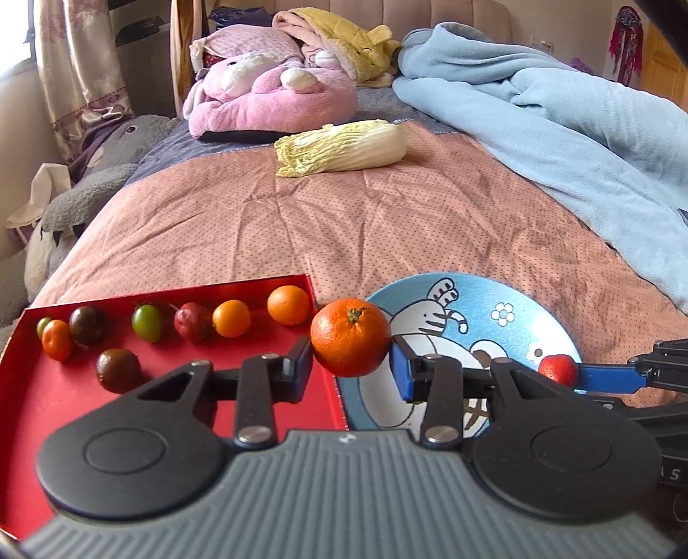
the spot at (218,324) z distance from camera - 24 cm
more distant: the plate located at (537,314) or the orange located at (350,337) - the plate
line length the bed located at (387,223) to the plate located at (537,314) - 20 cm
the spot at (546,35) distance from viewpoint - 165 cm
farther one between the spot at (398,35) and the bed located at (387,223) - the spot at (398,35)
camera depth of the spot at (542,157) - 43 cm
